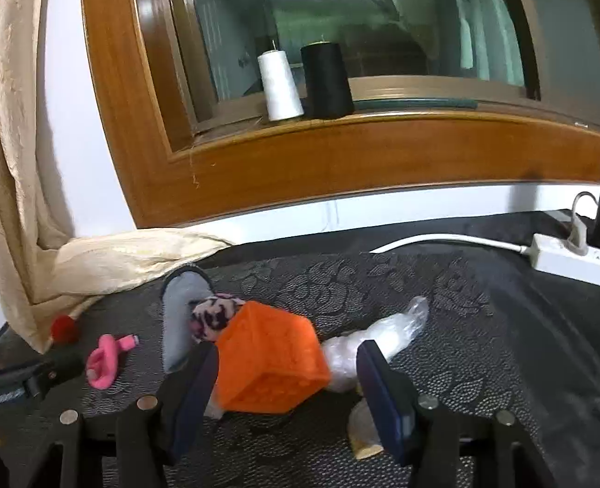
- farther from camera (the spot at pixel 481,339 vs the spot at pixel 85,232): The spot at pixel 85,232.
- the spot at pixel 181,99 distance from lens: 41 cm.
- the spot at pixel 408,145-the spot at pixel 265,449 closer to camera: The spot at pixel 265,449.
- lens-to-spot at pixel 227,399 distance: 15 cm.
